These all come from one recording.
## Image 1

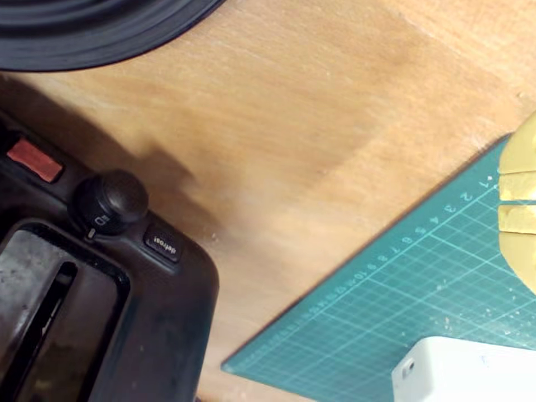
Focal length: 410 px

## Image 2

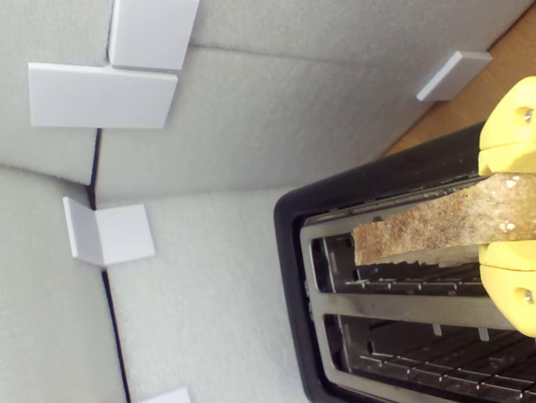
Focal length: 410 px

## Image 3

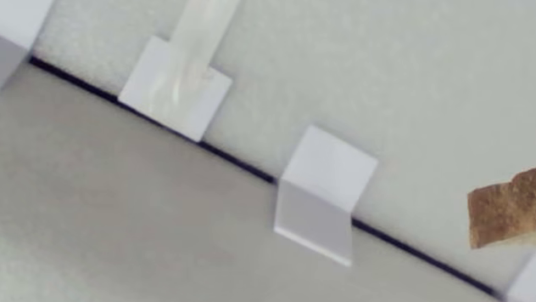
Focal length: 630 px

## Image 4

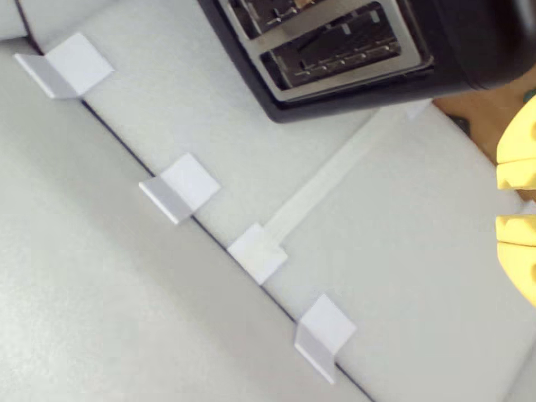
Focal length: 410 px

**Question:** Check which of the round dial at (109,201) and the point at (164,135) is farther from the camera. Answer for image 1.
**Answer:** point at (164,135)

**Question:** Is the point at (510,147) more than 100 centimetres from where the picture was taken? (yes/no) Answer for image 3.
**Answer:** no

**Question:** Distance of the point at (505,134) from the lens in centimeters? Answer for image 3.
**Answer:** 57

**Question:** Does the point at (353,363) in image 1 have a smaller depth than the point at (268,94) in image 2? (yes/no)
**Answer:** no

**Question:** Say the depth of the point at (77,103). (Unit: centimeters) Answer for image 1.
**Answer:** 26

